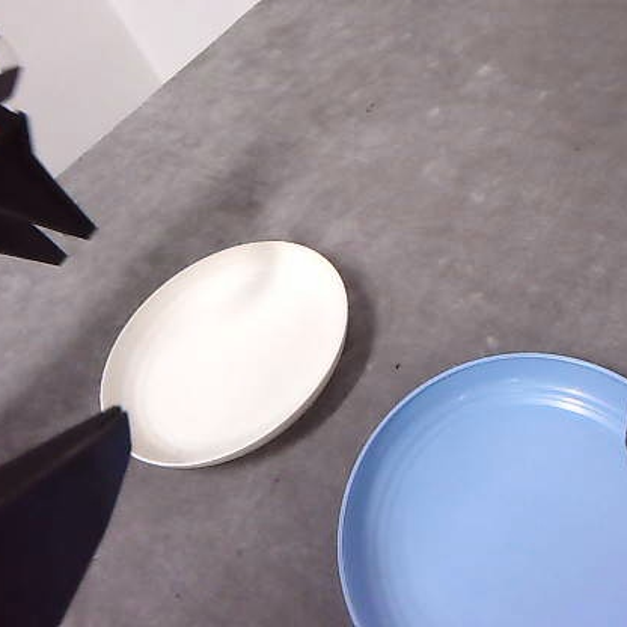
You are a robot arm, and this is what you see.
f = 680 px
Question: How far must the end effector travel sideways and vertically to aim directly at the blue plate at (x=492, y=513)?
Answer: right 2 in, then down 8 in

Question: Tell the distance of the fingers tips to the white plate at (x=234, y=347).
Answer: approx. 17 in

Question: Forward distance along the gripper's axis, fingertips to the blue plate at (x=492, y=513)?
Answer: approx. 8 in

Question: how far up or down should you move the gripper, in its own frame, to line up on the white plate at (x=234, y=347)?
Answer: down 7 in

